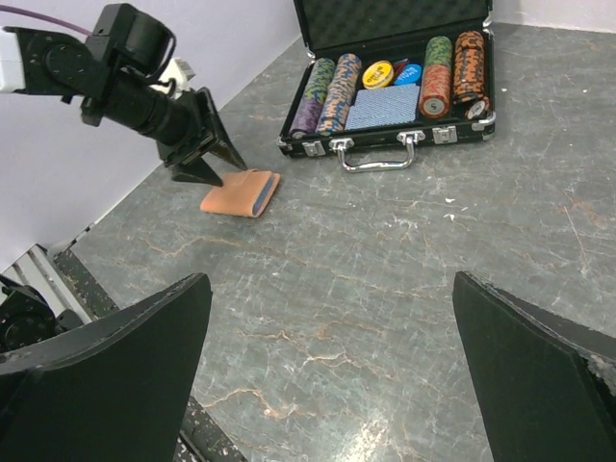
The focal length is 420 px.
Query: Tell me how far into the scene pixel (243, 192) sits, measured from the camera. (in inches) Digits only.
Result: 23.1
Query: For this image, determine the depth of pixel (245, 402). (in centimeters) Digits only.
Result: 42.9
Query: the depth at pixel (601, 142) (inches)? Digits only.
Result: 17.6
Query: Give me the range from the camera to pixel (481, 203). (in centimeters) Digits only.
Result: 46.1
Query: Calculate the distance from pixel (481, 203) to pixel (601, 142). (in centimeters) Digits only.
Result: 15.2
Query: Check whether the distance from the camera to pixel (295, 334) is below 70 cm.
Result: yes
